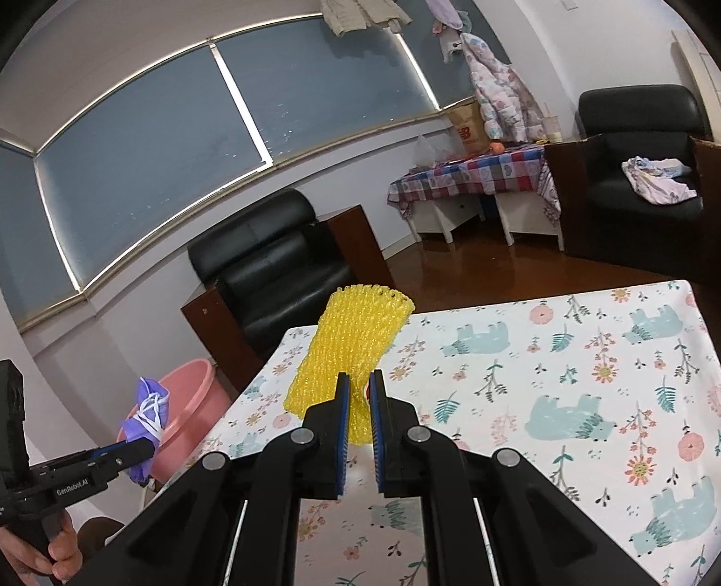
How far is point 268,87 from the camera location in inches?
60.75

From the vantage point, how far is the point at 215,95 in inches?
55.10

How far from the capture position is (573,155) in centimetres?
81.5

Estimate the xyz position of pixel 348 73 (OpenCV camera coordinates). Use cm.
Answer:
(-9.4, -171.3, 175.6)

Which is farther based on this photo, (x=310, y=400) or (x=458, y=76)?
(x=458, y=76)

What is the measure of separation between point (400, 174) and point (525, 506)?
231.0 cm

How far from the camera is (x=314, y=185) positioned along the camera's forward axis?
184.3cm

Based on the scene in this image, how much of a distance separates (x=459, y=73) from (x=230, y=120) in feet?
5.743

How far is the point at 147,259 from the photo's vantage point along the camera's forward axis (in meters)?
1.423

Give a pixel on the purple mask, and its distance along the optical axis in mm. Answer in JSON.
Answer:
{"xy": [148, 412], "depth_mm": 180}

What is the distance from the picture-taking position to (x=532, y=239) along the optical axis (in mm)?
1430

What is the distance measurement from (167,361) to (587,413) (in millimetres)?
2124

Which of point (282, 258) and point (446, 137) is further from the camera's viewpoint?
point (446, 137)

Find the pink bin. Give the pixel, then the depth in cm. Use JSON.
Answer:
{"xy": [186, 412], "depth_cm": 28.0}

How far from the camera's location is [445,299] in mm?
1317

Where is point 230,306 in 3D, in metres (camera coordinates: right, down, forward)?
(-0.561, 0.051, 1.149)

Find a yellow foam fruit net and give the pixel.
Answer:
(351, 351)

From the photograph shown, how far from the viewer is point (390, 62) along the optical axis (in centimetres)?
187.0

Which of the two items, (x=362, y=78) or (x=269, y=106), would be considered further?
(x=362, y=78)

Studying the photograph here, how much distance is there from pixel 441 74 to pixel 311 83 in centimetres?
109.0
